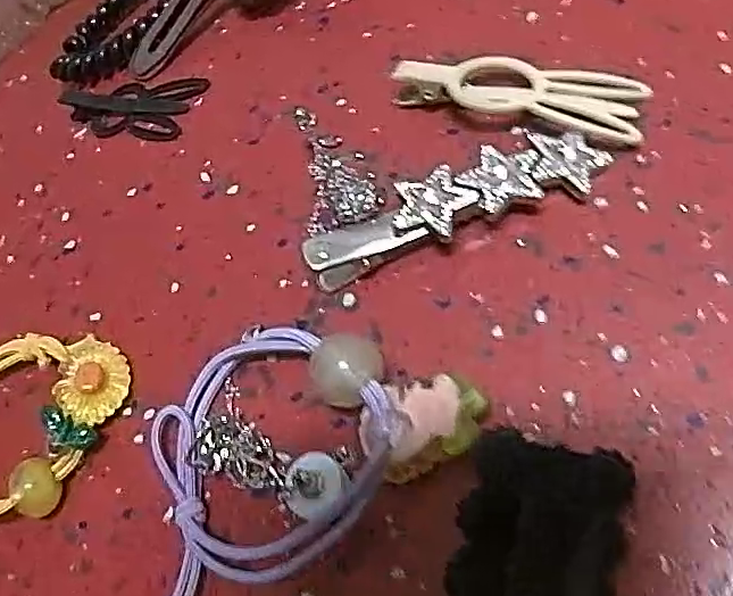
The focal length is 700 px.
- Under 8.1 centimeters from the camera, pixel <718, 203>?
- no
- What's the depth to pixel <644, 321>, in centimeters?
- 12 centimeters
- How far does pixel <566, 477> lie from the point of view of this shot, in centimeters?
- 11 centimeters
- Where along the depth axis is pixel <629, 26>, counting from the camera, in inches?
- 6 inches
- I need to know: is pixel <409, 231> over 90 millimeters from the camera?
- yes
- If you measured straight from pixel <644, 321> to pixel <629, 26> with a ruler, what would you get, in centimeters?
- 8 centimeters
